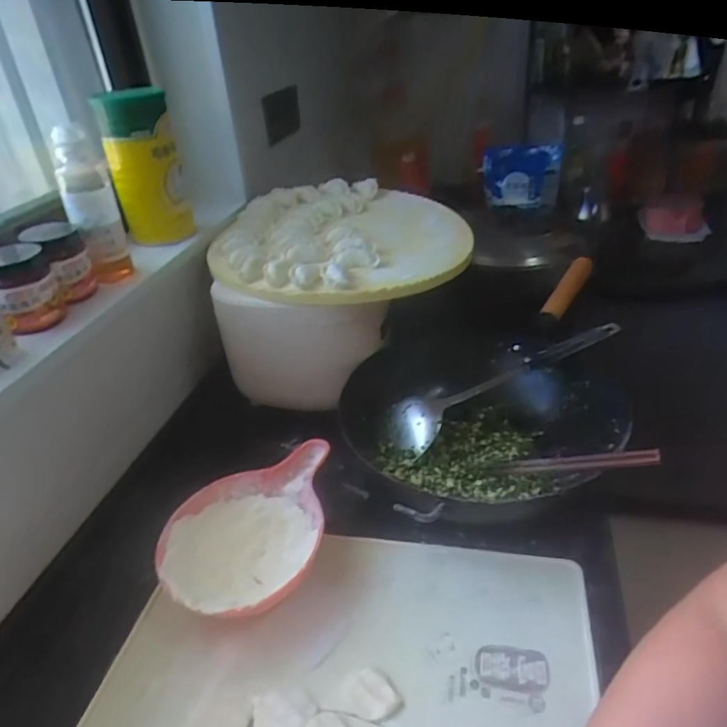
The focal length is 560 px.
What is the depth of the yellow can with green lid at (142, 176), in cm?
82.9
